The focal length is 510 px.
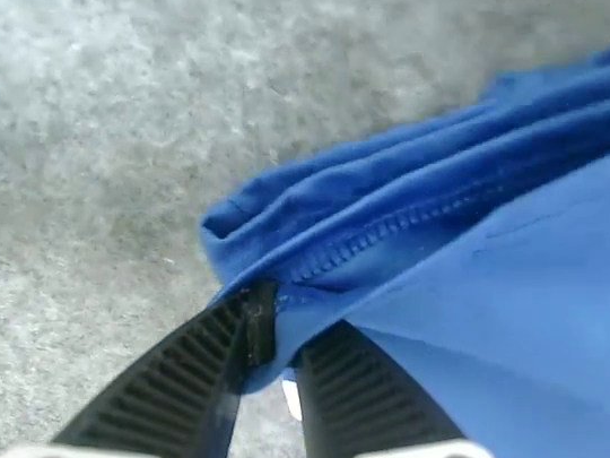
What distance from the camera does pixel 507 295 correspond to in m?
0.153

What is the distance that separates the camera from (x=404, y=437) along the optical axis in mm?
84

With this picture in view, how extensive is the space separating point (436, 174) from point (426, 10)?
45 mm

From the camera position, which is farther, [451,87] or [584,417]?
[584,417]

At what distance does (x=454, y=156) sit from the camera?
13.5 centimetres

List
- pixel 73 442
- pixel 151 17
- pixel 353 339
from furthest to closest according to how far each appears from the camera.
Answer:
pixel 151 17 > pixel 353 339 > pixel 73 442

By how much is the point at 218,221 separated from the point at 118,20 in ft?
0.202

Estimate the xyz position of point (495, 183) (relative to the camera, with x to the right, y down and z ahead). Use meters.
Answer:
(0.052, -0.012, 0.138)

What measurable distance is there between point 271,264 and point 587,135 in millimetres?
90

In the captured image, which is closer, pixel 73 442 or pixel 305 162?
pixel 73 442

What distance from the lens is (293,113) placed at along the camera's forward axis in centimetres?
15.0

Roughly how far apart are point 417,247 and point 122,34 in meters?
0.100

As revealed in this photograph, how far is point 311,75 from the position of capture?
0.145m

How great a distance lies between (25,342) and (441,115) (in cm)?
16.5

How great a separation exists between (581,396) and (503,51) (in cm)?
11.2

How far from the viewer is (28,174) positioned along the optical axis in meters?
0.159

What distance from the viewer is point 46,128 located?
15.2cm

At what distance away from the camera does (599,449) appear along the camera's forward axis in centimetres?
17.7

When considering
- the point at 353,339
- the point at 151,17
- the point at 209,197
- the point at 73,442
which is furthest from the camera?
the point at 209,197

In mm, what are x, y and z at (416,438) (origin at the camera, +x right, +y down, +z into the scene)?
(18, 34, 83)

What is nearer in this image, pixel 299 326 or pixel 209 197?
pixel 299 326

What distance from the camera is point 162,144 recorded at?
6.07 inches

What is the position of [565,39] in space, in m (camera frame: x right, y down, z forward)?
(0.072, -0.053, 0.140)
